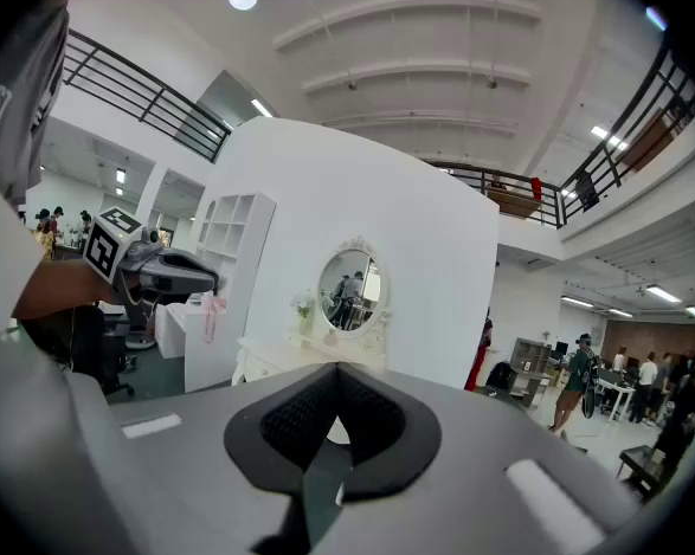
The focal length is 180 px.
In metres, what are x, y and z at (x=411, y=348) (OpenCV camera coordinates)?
(0.411, 0.454, 1.076)

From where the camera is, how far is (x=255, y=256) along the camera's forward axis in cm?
158.7

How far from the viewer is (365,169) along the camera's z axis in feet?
4.409

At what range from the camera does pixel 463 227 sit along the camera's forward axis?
1.052 metres

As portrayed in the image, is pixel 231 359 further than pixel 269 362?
Yes

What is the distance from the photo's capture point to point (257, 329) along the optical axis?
156.9cm

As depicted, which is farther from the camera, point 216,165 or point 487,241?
point 216,165

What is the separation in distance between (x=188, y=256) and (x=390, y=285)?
3.579 ft

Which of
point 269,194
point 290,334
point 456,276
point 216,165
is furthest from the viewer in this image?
point 216,165

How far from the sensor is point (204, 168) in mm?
2317

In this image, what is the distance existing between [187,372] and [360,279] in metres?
1.662

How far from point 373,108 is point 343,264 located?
518.2 centimetres

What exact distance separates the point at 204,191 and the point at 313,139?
2.303 meters

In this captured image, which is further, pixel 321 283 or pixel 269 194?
pixel 269 194

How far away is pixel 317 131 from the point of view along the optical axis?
1.610m

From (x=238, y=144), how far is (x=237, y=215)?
5.957 feet

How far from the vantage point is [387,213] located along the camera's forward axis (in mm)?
1233

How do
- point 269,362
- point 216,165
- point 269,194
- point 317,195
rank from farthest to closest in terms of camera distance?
point 216,165, point 269,194, point 317,195, point 269,362

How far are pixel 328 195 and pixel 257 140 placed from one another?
5.901 feet

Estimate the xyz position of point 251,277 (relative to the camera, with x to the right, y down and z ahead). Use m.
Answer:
(-0.931, 0.003, 1.600)

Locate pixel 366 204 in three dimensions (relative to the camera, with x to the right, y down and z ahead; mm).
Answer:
(148, -558, 1298)

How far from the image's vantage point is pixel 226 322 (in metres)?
1.428

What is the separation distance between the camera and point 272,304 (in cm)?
152.5
